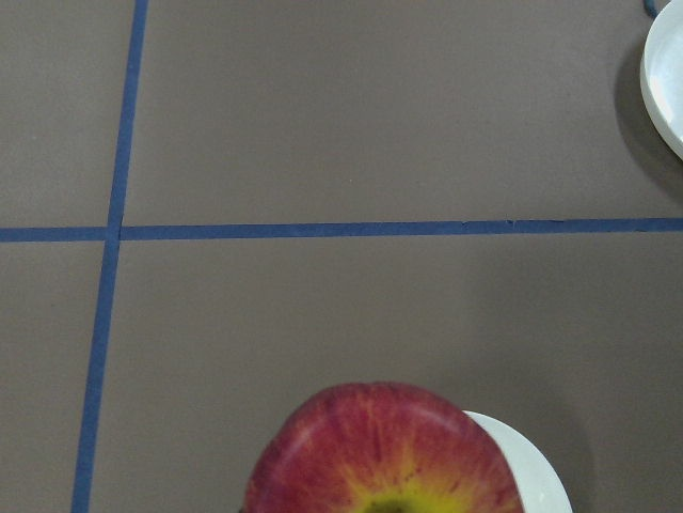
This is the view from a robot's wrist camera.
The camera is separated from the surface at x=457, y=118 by 36.6 cm.
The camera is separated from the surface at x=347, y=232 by 34.0 cm.
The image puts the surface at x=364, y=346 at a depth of 31.8 cm.
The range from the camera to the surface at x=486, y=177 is 35.2 cm.
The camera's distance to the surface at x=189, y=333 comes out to 31.9 cm.
